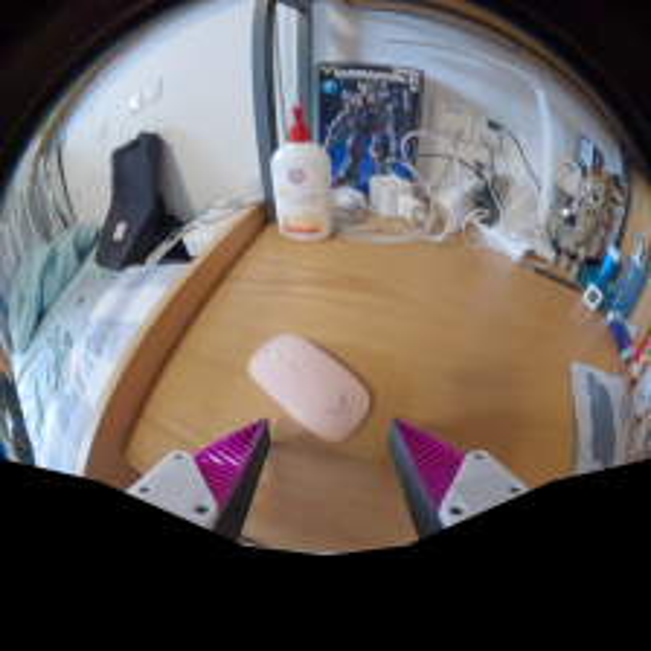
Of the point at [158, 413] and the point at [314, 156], the point at [314, 156] is higher.
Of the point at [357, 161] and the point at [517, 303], the point at [357, 161] is higher.
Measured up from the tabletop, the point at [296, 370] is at 0.016 meters.
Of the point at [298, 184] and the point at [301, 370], the point at [301, 370] is lower.
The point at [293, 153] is 0.144 meters above the tabletop.
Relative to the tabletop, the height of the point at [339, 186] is 0.027 meters.
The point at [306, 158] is 0.135 meters above the tabletop.
